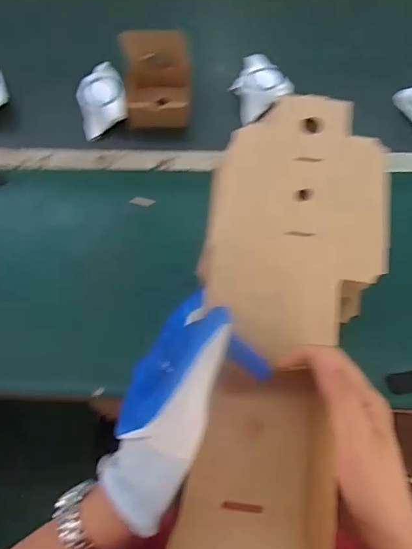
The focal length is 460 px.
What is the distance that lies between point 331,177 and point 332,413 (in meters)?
0.330

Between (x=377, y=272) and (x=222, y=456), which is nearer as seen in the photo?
(x=222, y=456)

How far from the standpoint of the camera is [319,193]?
54.8 centimetres

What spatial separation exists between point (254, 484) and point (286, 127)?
422 mm

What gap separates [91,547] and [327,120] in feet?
1.715

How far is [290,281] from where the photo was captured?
503mm

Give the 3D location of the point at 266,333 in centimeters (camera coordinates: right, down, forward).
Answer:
(6.2, 6.1, 47.7)

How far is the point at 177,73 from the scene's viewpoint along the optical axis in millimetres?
731

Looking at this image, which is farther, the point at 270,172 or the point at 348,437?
the point at 270,172

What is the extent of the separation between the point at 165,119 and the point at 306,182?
1.019 feet

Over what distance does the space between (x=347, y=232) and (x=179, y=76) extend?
1.309 feet

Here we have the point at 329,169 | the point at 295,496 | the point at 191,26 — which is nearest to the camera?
the point at 295,496

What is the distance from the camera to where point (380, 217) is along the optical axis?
529 mm

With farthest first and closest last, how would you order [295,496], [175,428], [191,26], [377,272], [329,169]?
1. [191,26]
2. [329,169]
3. [377,272]
4. [295,496]
5. [175,428]

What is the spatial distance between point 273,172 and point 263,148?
0.125ft

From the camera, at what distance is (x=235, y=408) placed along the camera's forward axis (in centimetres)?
36.0

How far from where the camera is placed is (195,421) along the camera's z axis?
0.302 m

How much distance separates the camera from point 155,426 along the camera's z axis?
29.6 cm

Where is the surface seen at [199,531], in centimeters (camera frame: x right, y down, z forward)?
(-0.5, 18.3, 33.6)

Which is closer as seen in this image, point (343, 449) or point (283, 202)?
point (343, 449)

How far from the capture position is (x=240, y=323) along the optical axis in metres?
0.480

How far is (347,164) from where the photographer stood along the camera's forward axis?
559mm

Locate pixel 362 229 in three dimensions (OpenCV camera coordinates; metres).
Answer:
(0.179, -0.052, 0.524)
